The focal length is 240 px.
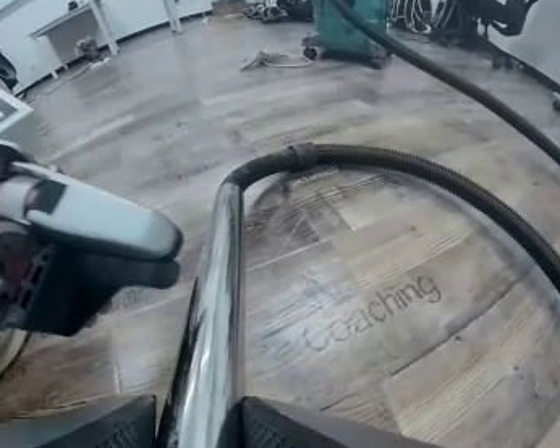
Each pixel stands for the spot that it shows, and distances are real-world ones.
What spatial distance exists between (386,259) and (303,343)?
171mm

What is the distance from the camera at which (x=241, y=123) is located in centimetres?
62.3

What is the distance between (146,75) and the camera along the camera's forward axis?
3.839 ft

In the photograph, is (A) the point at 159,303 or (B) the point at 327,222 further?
(B) the point at 327,222

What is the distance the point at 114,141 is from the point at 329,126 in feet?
1.95

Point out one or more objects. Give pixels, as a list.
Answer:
- wand (199, 359)
- hose (528, 245)

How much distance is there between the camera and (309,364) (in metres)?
0.25

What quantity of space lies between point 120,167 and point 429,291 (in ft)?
2.16

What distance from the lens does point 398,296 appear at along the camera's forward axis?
1.027ft

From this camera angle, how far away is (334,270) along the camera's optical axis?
0.34 m

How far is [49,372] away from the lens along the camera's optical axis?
0.20 m

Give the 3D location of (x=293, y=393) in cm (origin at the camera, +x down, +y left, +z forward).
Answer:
(17.7, -2.5, 22.7)

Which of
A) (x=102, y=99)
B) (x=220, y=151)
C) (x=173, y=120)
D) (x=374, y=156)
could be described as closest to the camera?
(x=374, y=156)

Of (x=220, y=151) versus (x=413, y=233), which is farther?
(x=220, y=151)

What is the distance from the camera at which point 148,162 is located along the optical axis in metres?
0.53

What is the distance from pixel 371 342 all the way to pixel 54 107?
6.889ft

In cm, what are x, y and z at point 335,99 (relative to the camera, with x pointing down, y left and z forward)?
(-35.7, -17.1, 72.4)

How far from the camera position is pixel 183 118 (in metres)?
0.67
